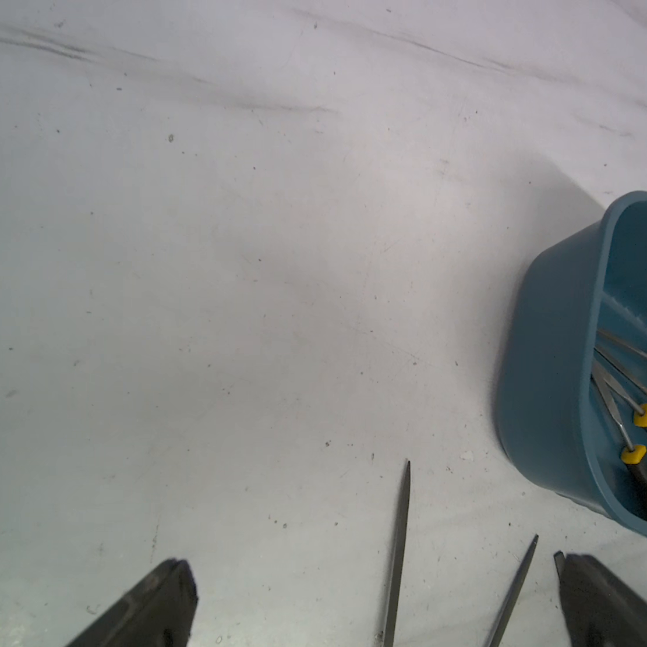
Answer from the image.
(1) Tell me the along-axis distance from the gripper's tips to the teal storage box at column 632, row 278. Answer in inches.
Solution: Approximately 7.7 inches.
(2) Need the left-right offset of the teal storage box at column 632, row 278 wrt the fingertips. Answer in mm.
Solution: 182 millimetres to the right.
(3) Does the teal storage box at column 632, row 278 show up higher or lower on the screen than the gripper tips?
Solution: Higher.
